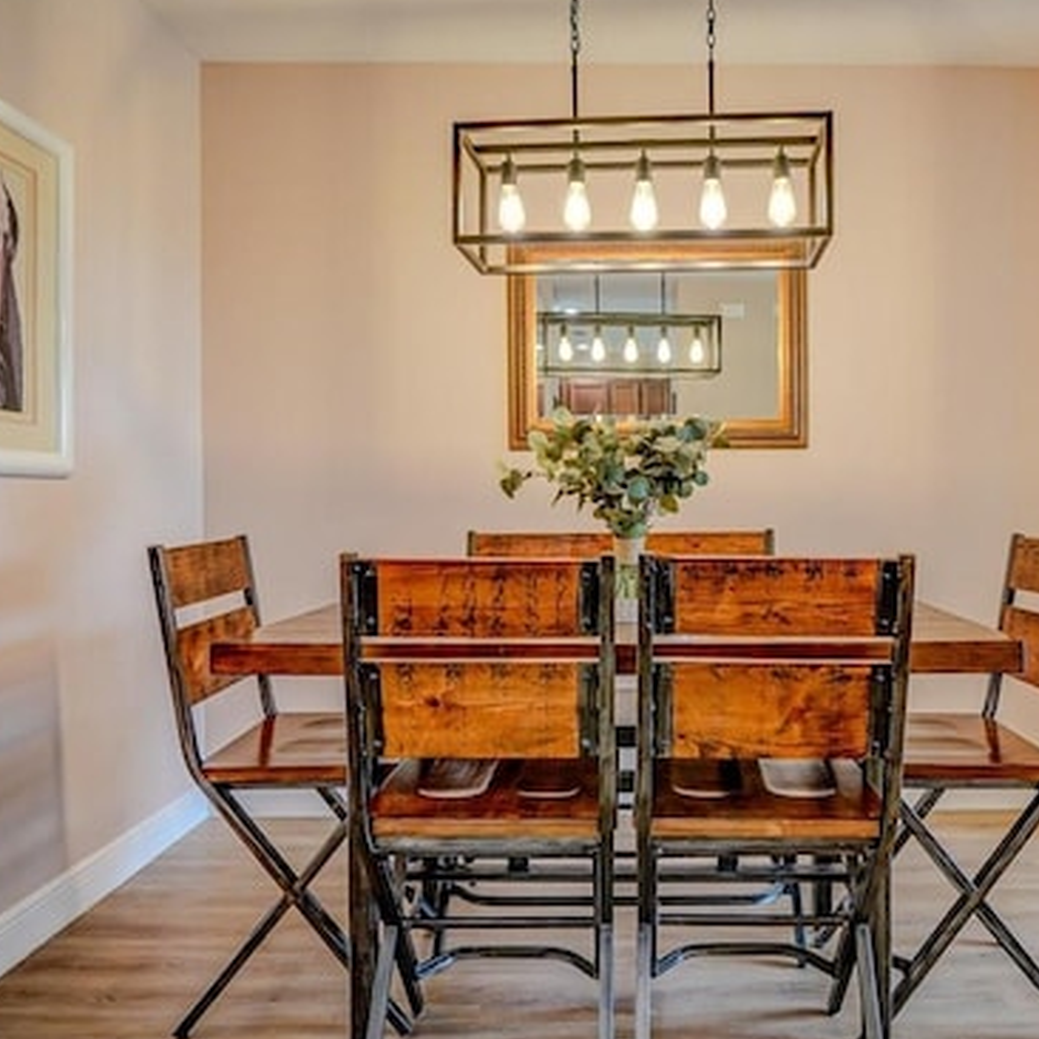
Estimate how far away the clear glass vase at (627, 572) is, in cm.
209.8
